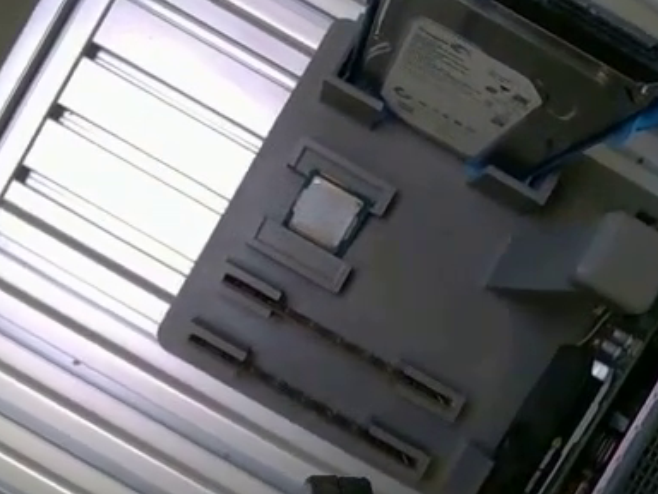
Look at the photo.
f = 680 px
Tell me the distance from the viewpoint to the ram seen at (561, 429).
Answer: 30.2 cm
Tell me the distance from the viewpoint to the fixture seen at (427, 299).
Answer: 37.3 cm
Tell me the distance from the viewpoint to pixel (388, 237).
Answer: 37.3 cm
